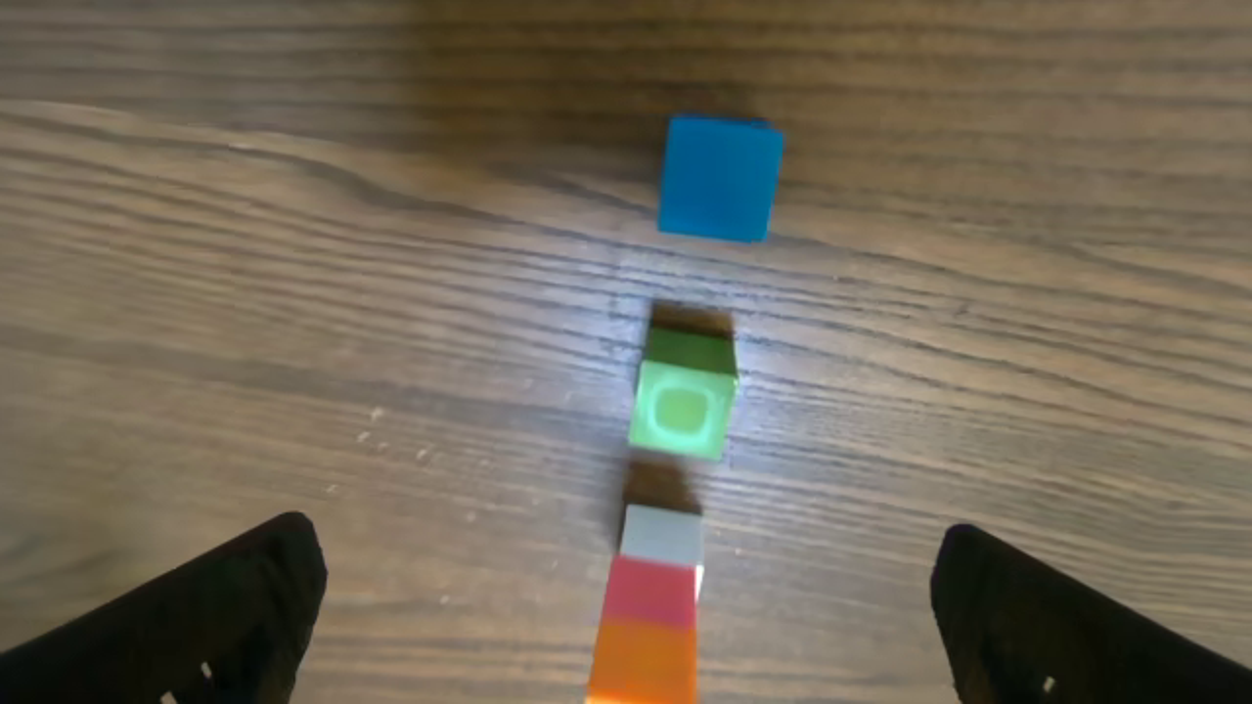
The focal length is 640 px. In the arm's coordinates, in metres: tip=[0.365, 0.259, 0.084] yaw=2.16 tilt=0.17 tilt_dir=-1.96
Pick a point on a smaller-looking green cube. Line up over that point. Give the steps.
Smaller-looking green cube: at (689, 374)
Where the gripper would land: (655, 379)
Offset right in the picture ≈ 0.009 m
Offset up in the picture ≈ 0.001 m
Picture right, in the arm's axes = (cos(yaw), sin(yaw)) = (cos(2.16), sin(2.16)) = (-0.556, 0.831)
Picture up, in the arm's axes = (-sin(yaw), cos(yaw)) = (-0.831, -0.556)
Move = offset right × picture right + offset up × picture up = 0.009 × (-0.556, 0.831) + 0.001 × (-0.831, -0.556) = (-0.006, 0.007) m
New position = tip + move = (0.365, 0.259) + (-0.006, 0.007) = (0.359, 0.266) m
Length of the move = √((-0.006)² + 0.007²) = 0.009 m
Lined up to begin with (within 0.02 m)? 0.009 < 0.02, so yes
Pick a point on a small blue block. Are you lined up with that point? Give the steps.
Small blue block: at (724, 153)
Where the gripper would land: (655, 379)
Offset right in the picture ≈ 0.014 m
Offset up in the picture ≈ 0.057 m
Picture right, in the arm's axes = (cos(yaw), sin(yaw)) = (cos(2.16), sin(2.16)) = (-0.556, 0.831)
Picture up, in the arm's axes = (-sin(yaw), cos(yaw)) = (-0.831, -0.556)
Move = offset right × picture right + offset up × picture up = 0.014 × (-0.556, 0.831) + 0.057 × (-0.831, -0.556) = (-0.055, -0.020) m
New position = tip + move = (0.365, 0.259) + (-0.055, -0.020) = (0.310, 0.239) m
Length of the move = √((-0.055)² + (-0.020)²) = 0.059 m
Lined up (within 0.02 m)? 0.059 ≥ 0.02, so no
